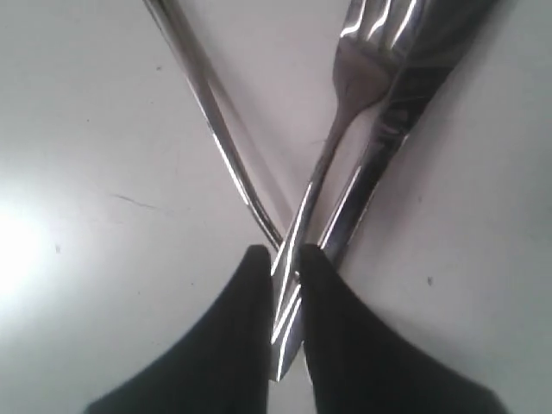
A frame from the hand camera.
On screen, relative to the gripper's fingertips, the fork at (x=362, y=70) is higher.
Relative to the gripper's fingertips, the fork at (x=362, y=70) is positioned 29 mm to the right, 60 mm up and 53 mm forward.
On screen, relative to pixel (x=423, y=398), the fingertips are higher.
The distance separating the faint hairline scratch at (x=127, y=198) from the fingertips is 138 mm.
